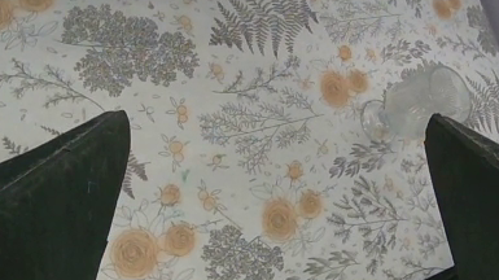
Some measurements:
**Question:** how far do the fingers have to go forward to get to the floral cloth at (265, 222)
In inches, please.
**Answer:** 5

**Question:** can u tell if the floral cloth at (265, 222) is left or right of gripper
**Answer:** left

